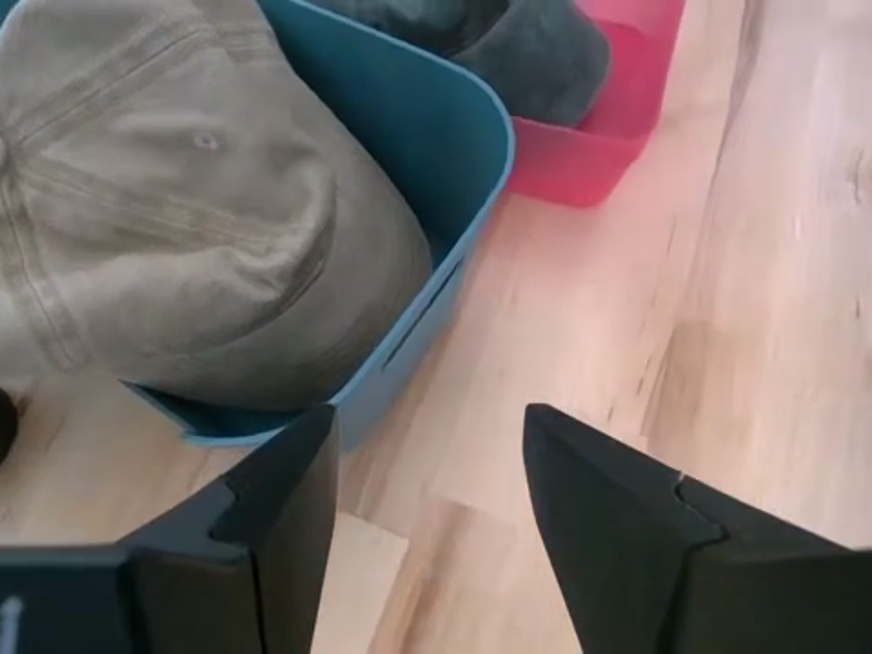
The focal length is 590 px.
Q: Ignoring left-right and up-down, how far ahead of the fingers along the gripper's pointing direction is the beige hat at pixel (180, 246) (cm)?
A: 12.0
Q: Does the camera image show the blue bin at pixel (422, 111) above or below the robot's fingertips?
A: Above.
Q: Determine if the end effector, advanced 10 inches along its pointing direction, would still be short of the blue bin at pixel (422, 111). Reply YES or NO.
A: NO.
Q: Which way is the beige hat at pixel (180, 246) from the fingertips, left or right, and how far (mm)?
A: 85 to the left
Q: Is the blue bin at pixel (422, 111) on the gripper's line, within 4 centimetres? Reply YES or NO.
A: NO.
